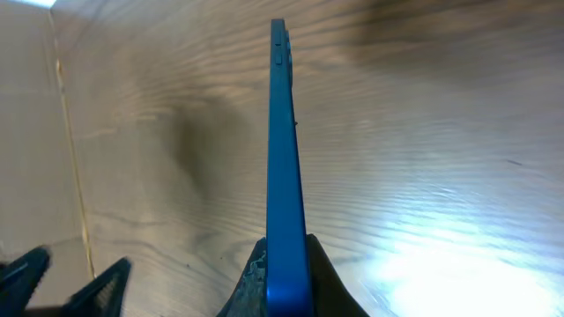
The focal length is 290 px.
Tell me the depth offset from the spot at pixel (252, 89) to the spot at pixel (212, 248). No need to be exact.

Estimated 4 in.

Calculate the distance from the spot at pixel (252, 89) to the spot at pixel (160, 276). No need to be exact.

About 16 in apart.

Distance of the spot at pixel (403, 141) from the lens? No need to be exact.

Approximately 9 in.

How much distance separates the camera from the spot at pixel (500, 120)? No need to be exact.

It's about 8 in away.

How far from the spot at pixel (500, 120) is the spot at pixel (403, 141)? No need to be exact.

That's roughly 3 in.

